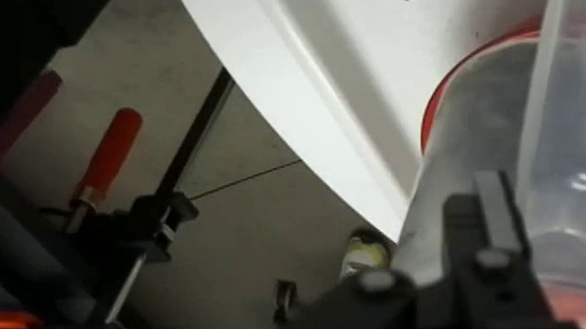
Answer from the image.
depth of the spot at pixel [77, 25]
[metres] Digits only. 0.61
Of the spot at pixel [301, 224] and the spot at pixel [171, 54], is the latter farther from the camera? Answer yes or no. No.
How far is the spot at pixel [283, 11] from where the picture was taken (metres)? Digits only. 0.38
